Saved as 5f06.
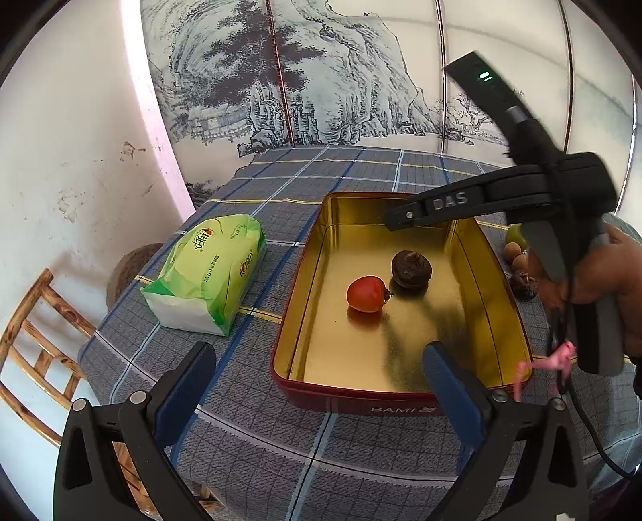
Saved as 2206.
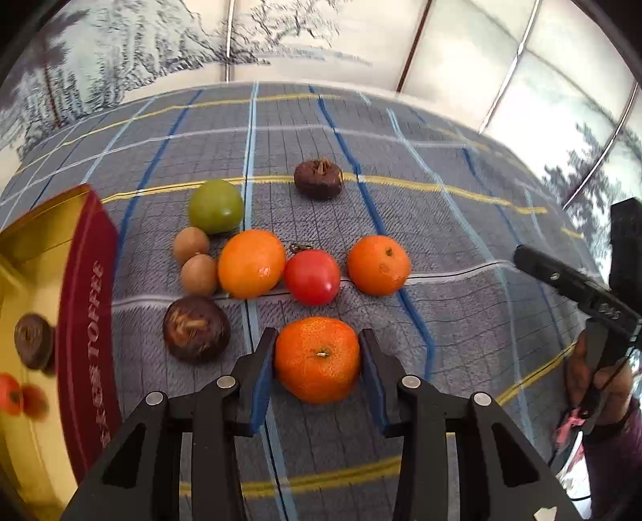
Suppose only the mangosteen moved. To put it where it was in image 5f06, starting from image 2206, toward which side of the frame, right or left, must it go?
right
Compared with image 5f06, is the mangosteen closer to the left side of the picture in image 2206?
yes
